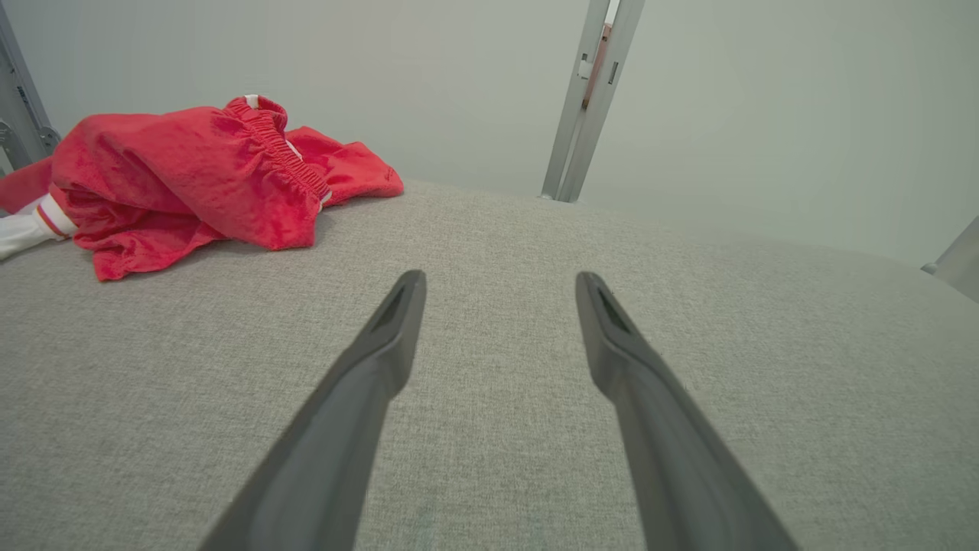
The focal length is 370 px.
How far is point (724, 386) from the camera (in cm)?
23.7
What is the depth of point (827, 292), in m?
0.36
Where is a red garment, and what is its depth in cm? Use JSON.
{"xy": [174, 180], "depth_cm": 22.8}
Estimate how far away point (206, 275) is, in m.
0.25
